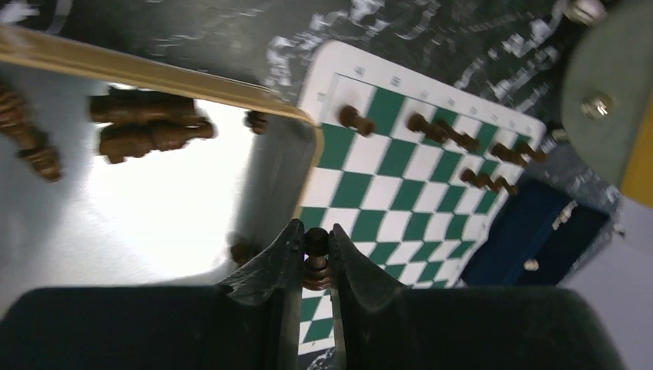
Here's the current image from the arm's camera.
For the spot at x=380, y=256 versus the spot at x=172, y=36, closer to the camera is the spot at x=172, y=36.
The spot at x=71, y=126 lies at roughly 7.1 inches from the camera.
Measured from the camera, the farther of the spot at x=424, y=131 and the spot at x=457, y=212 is the spot at x=457, y=212.
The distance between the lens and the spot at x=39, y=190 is 7.4 inches.
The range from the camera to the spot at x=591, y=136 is 13.8 inches.
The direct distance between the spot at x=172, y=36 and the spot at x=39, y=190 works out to 4.6 inches.
